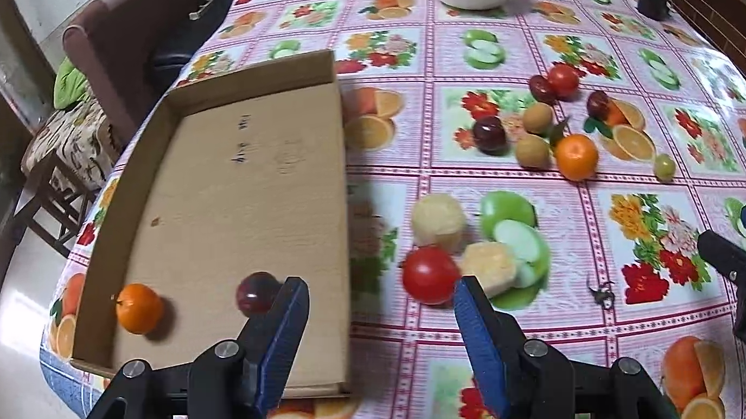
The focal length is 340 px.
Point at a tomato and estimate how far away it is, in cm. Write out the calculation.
Pixel: (431, 276)
Edges: (417, 300), (442, 249)
Apparent size = √((442 - 417)² + (300 - 249)²) = 57 px
Actual size ≈ 3.1 cm
Depth = focal length · actual size / apparent size = 340 · 3.1 / 57 = 18.5 cm
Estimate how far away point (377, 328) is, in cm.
18.3
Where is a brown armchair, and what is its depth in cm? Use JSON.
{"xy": [133, 31], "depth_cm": 97.0}
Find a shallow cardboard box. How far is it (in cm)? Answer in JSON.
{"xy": [233, 185], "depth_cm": 25.8}
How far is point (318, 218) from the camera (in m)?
0.229
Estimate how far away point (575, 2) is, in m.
0.408
